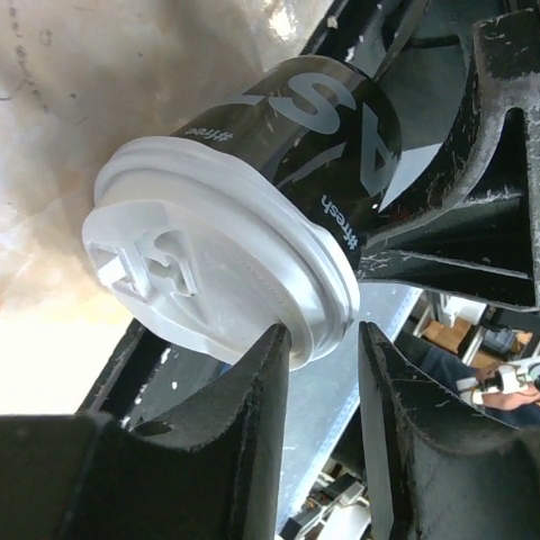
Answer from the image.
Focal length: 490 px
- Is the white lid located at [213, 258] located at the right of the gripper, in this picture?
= no
